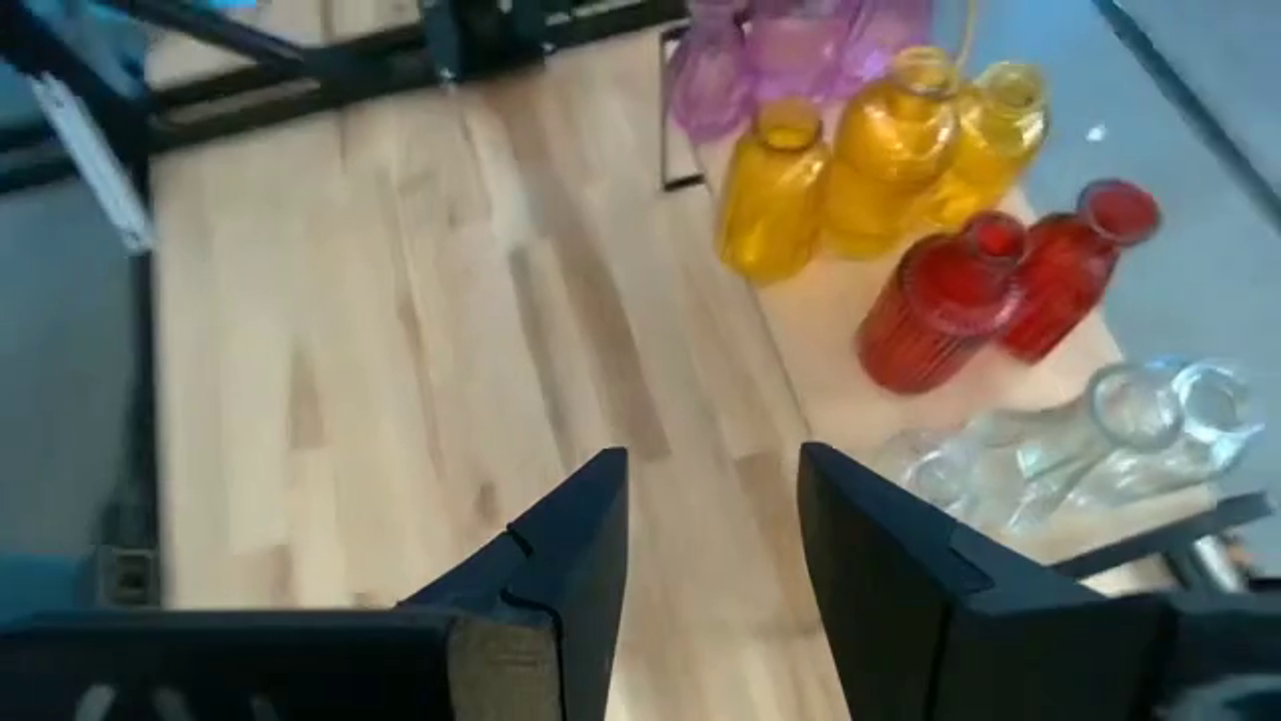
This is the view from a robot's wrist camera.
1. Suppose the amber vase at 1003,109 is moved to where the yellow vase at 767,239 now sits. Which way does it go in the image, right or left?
left
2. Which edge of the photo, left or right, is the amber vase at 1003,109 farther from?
left
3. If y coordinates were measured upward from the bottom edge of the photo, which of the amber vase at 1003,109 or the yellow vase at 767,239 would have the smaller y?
the yellow vase
